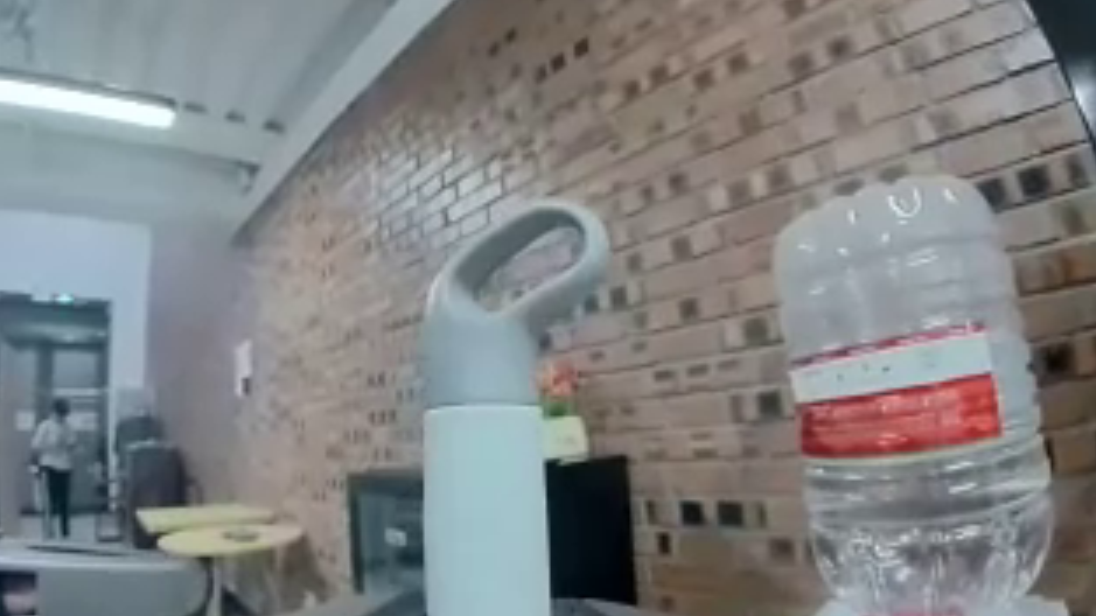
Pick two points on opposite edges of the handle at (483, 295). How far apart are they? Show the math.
True size ≈ 2.0 cm
Opposite edges: (442, 273), (544, 328)
Size in pixels = sqrt((544 - 442)^2 + (328 - 273)^2) = 116 px
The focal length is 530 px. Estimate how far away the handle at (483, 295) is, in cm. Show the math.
Distance = focal length * true size / size in pixels = 530 * 2.0 / 116 = 9.1 cm
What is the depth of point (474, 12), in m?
1.57
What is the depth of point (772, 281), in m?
0.85
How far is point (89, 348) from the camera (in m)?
5.11
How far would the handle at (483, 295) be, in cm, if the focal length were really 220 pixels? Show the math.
Distance = focal length * true size / size in pixels = 220 * 2.0 / 116 = 3.8 cm
